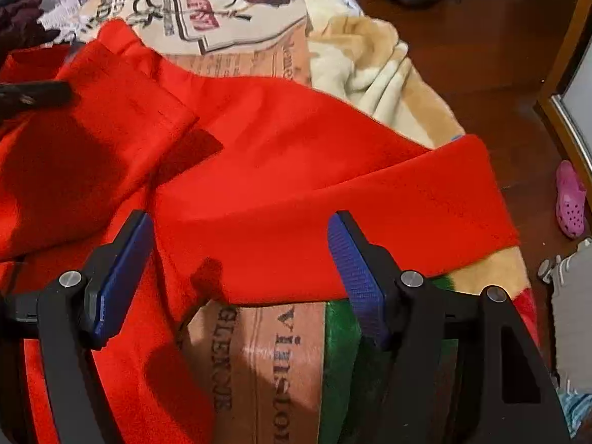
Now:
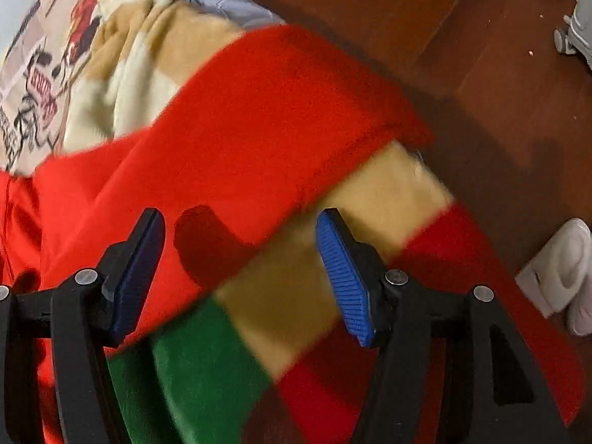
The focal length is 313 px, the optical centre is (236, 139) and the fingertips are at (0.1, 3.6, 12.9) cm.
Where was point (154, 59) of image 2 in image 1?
[401, 91]
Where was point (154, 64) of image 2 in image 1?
[401, 95]
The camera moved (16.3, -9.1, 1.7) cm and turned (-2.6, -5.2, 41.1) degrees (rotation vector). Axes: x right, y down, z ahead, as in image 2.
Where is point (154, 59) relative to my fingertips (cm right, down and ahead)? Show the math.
Same point in image 1: (401, 91)
Lens distortion: too large to triangulate
Depth: about 22.1 cm
Right of the camera: about -6.1 cm
Down from the camera: about -6.0 cm
Offset = (right, down, depth) - fingertips = (-6.1, -6.0, 22.1) - (0.1, 3.6, 12.9) = (-6.2, -9.6, 9.2) cm
Between the fingers? no
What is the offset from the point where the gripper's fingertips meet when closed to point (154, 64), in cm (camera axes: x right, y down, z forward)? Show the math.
Same point in image 1: (401, 95)
Lens distortion: too large to triangulate
Depth: about 21.9 cm
Right of the camera: about -6.0 cm
Down from the camera: about -5.5 cm
Offset = (right, down, depth) - fingertips = (-6.0, -5.5, 21.9) - (0.1, 3.6, 12.9) = (-6.1, -9.1, 9.0) cm
Between the fingers? no
